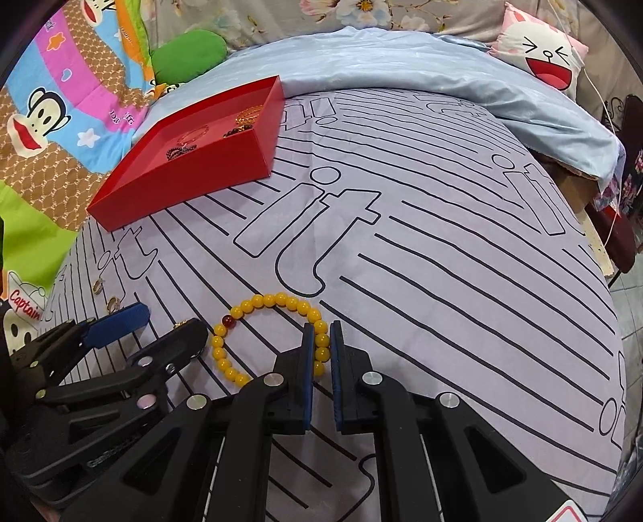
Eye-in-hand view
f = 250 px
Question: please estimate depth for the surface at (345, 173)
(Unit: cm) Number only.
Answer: 19.7

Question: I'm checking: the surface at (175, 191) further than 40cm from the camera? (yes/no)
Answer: no

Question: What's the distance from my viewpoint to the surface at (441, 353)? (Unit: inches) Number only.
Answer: 4.4

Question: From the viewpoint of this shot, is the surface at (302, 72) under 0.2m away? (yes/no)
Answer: no

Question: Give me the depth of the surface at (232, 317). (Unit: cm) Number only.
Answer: 14.0

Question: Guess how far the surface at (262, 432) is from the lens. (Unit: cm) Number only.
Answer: 5.7

